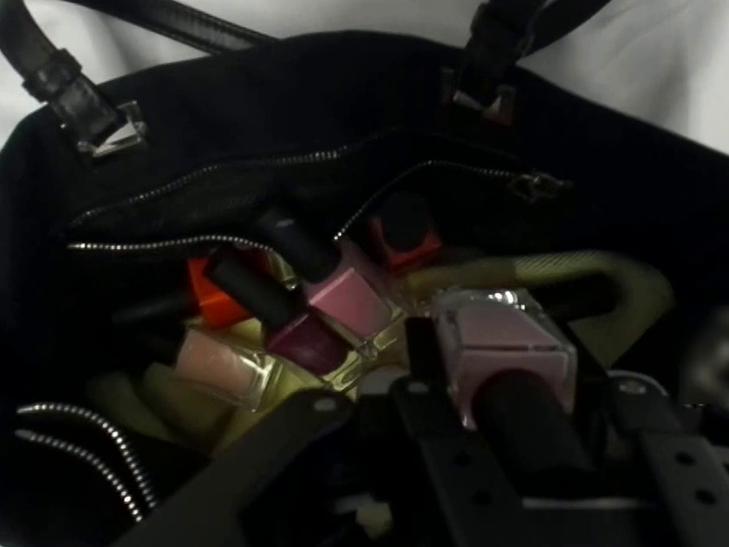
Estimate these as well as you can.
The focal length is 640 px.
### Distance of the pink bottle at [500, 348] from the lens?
Roughly 0.143 m.

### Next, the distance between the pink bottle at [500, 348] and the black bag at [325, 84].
Roughly 0.119 m.

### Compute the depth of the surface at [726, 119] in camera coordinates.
Roughly 0.281 m.

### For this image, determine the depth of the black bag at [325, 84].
Roughly 0.218 m.

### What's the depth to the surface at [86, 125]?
Roughly 0.211 m.

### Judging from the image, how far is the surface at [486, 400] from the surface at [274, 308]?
Roughly 0.132 m.

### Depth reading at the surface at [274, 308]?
Roughly 0.251 m.

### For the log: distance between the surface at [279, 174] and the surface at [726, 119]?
Roughly 0.200 m.

